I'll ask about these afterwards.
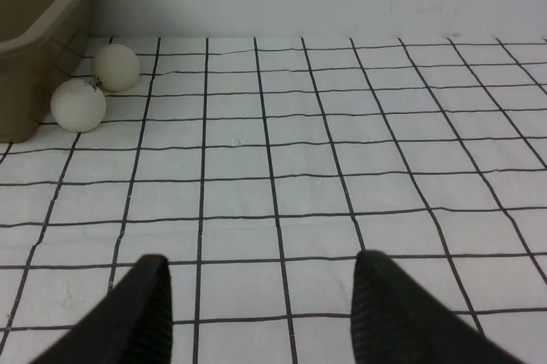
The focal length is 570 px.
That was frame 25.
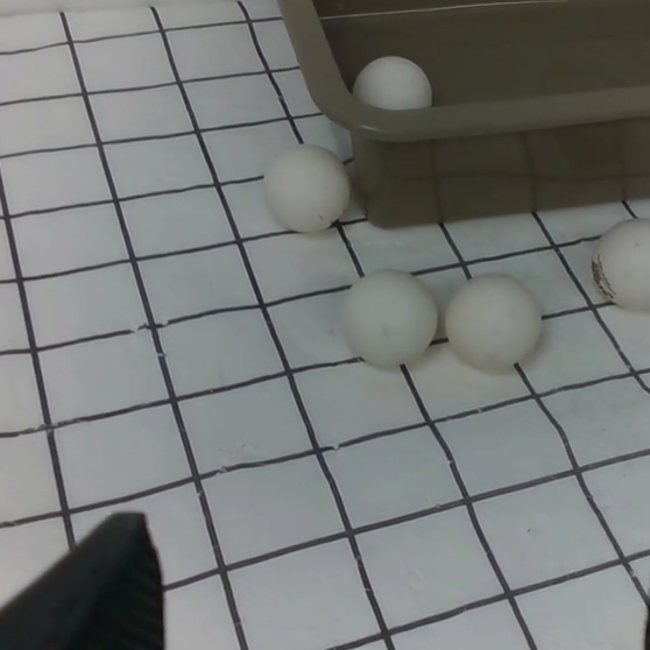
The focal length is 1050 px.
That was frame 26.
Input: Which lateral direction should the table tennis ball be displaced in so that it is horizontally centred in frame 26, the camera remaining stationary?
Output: left
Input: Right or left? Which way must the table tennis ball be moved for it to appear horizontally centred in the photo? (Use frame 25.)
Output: right
